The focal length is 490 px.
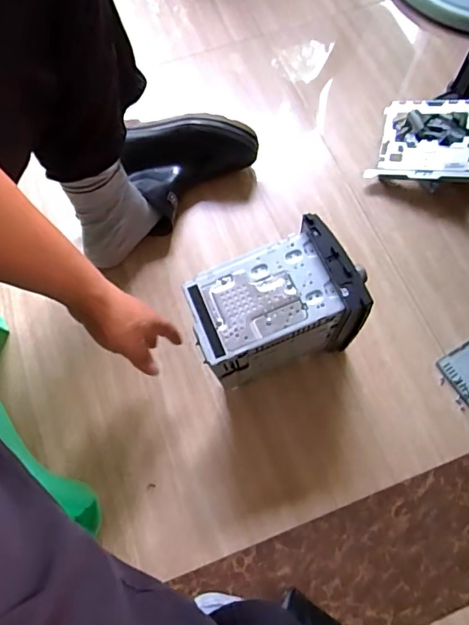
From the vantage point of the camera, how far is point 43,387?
68.6cm

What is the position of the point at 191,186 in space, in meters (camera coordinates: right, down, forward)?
(-0.071, -0.206, 0.805)

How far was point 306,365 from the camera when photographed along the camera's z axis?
0.70m

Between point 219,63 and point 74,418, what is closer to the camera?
point 74,418

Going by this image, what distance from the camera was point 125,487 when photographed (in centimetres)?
63.0

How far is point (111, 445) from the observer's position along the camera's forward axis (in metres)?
0.65

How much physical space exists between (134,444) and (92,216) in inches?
12.28

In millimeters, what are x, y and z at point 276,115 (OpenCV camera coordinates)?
(83, -386, 962)

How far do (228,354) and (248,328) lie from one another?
0.04 metres

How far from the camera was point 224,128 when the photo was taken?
0.75m

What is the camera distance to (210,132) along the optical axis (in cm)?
74.9

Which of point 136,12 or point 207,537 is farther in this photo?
point 136,12

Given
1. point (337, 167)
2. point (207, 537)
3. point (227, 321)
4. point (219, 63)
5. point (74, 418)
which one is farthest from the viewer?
point (219, 63)

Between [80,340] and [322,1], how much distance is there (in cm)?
84.8

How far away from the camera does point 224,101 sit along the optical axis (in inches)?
37.99

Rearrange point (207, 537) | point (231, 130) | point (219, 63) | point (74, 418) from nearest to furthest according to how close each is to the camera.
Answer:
point (207, 537) < point (74, 418) < point (231, 130) < point (219, 63)

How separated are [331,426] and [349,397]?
47 mm

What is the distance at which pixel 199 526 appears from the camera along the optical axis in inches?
24.03

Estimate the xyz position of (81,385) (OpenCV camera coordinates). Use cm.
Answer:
(-21.2, 10.2, 68.0)

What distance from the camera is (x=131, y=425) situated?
0.67 m

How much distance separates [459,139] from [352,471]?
56.7cm

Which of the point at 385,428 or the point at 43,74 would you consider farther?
the point at 385,428

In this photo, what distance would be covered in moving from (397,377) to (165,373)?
12.96 inches
